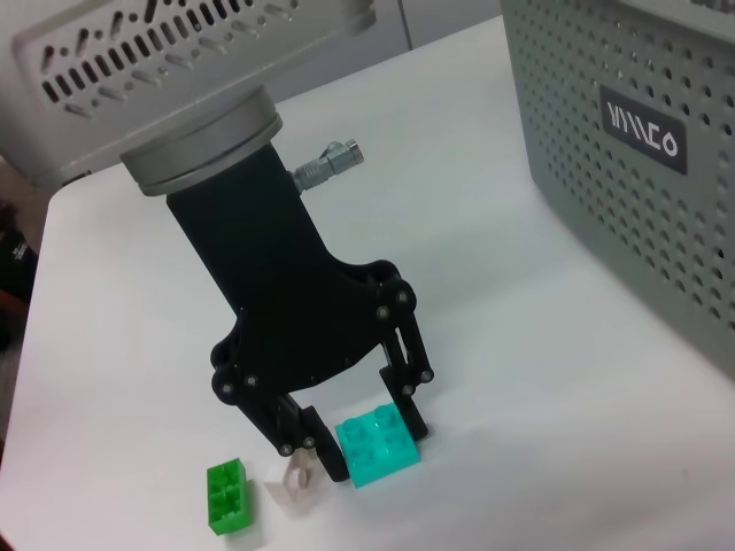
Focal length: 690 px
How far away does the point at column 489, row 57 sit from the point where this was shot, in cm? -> 63.5 cm.
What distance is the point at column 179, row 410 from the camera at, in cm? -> 38.6 cm.
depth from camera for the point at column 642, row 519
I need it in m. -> 0.268 m.
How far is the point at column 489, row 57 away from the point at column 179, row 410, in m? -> 0.426 m.
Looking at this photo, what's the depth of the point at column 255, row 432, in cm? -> 35.8 cm.
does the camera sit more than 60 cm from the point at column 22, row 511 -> No.
